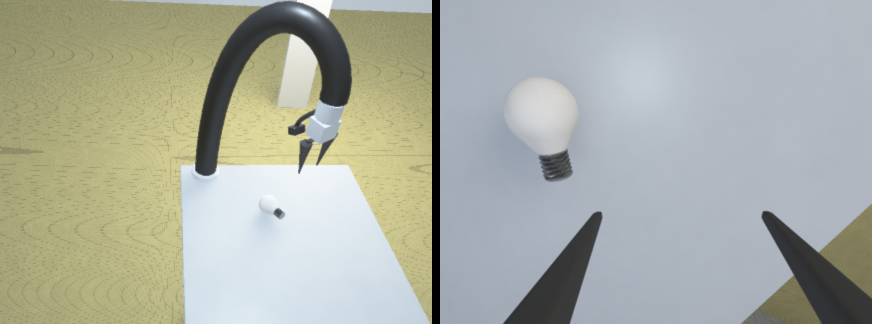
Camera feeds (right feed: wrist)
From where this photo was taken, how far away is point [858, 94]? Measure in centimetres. The distance between the lens and point [858, 94] is 21.5 centimetres.
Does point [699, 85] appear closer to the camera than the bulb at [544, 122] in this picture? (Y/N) N
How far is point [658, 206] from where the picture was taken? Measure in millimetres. In this image, the depth of point [658, 206] is roughly 264 millimetres.
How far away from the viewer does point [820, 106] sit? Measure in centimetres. Point [820, 106] is at a depth of 22.0 centimetres.
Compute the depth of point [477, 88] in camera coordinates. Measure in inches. The z-distance from the camera to point [477, 88] is 8.8 inches.
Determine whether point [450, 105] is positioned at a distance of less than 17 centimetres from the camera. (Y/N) N
